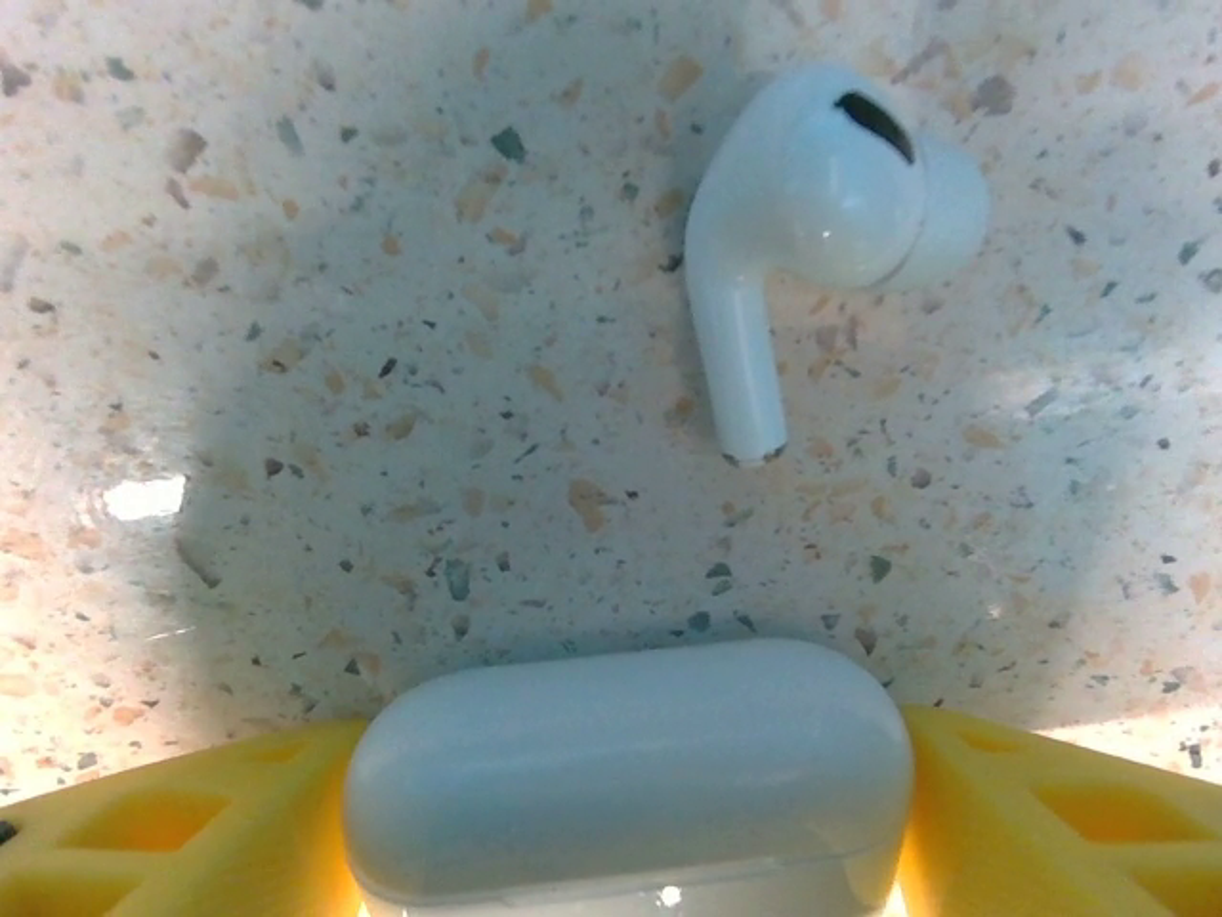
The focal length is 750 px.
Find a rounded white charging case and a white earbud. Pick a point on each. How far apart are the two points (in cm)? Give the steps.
Rounded white charging case: at (728, 778), depth ≈ 7.0 cm
White earbud: at (821, 190), depth ≈ 5.3 cm
Difference in the image plane ≈ 4.9 cm
Depth difference = 7.0 - 5.3 = 1.7 cm
Straight-line distance = √(difference in the image plane² + depth difference²) = √(4.9² + 1.7²) = 5.2 cm
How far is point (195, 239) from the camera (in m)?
0.062
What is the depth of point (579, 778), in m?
0.070
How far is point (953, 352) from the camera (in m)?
0.071
